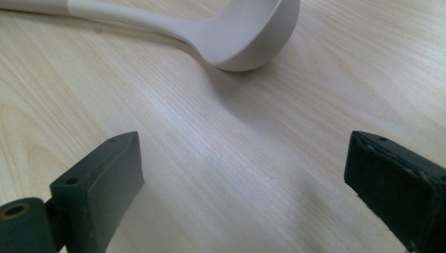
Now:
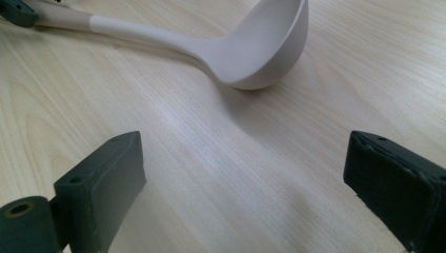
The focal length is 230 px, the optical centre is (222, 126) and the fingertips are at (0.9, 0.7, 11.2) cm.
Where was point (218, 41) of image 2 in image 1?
[205, 22]
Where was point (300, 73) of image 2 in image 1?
[292, 53]
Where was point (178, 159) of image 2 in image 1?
[164, 146]
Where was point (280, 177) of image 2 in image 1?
[273, 162]
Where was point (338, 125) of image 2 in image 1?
[333, 107]
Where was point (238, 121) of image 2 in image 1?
[228, 105]
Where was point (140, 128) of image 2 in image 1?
[124, 115]
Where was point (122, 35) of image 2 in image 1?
[104, 18]
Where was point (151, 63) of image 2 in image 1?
[136, 48]
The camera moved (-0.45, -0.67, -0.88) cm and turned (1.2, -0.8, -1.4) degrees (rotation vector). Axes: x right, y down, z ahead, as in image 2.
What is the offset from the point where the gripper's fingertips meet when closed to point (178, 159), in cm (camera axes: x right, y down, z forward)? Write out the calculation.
In image 1: (164, 146)
Lens distortion: small
Corrected for the turn = (164, 146) rotated by (-1.2, 0.8, 1.4) degrees = (167, 149)
Shift in x = 167 - 178 = -11 px
Pixels from centre = 167 - 222 = -55 px
Depth = (focal length * move right - pixels from centre * move ahead) / shift = (230 * (-0.45) - (-55) * (-0.88)) / (-11) = (-103.5 - 48.4) / (-11) = -151.9 / (-11) = 13.8 cm
Right of the camera = (x - centre x) * depth / focal length = (178 - 222) * 13.8 / 230 = -2.6 cm
Down from the camera = (y - centre y) * depth / focal length = (159 - 126) * 13.8 / 230 = 2.0 cm
From the fingertips = (right, down, depth) - fingertips = (-2.6, 2.0, 13.8) - (0.9, 0.7, 11.2) = (-3.5, 1.3, 2.6) cm
Is that point where the fingertips would close? no
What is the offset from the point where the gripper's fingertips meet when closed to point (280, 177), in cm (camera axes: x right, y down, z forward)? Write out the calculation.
In image 1: (273, 162)
Lens distortion: small
Corrected for the turn = (273, 162) rotated by (-1.2, 0.8, 1.4) degrees = (276, 168)
Shift in y = 168 - 177 = -9 px, too small to triangulate
Estimated depth ~ 13.5 cm
Right of the camera = (x - centre x) * depth / focal length = (280 - 222) * 13.5 / 230 = 3.4 cm
Down from the camera = (y - centre y) * depth / focal length = (177 - 126) * 13.5 / 230 = 3.0 cm
From the fingertips = (right, down, depth) - fingertips = (3.4, 3.0, 13.5) - (0.9, 0.7, 11.2) = (2.5, 2.3, 2.3) cm
Is that point where the fingertips would close? no
